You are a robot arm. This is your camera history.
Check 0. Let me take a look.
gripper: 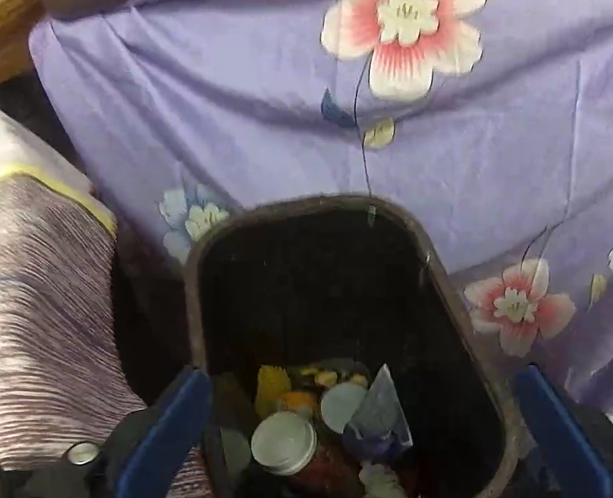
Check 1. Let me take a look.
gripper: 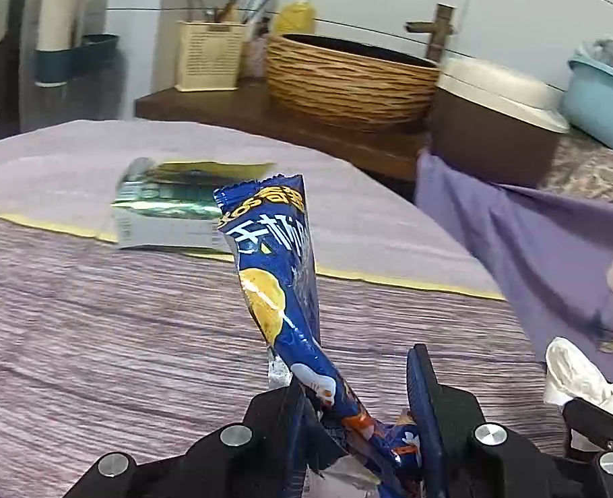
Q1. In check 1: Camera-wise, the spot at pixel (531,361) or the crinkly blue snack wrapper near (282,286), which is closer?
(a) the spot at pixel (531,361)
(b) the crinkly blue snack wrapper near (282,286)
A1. (b)

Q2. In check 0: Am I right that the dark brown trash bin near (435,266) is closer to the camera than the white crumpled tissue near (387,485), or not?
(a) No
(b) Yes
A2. (b)

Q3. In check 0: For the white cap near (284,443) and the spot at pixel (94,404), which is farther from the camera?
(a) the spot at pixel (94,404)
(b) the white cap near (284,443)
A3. (b)

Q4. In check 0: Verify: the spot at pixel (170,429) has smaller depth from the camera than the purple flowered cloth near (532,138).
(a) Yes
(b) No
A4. (a)

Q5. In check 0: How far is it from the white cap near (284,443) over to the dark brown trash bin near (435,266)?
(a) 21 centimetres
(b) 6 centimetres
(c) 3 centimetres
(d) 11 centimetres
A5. (a)

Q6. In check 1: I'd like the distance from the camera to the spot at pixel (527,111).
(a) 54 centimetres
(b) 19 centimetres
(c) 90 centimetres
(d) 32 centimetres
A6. (a)

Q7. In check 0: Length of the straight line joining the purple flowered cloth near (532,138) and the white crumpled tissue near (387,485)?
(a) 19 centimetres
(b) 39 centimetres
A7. (b)

